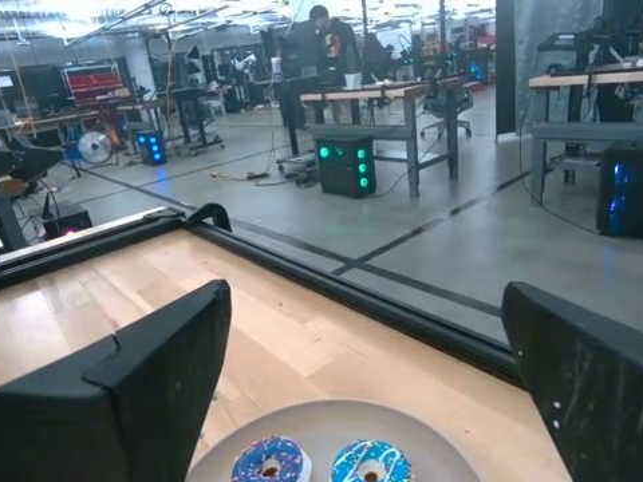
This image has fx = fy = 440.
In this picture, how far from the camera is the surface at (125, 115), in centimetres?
522.2 cm.

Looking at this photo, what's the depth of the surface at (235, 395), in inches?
The depth is 14.2 in.

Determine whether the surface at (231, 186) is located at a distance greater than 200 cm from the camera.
Yes

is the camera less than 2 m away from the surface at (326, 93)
No

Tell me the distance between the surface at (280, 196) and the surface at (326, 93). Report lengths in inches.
That's roughly 39.4 in.

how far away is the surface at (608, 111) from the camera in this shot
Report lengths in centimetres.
I'd say 293.6 cm.

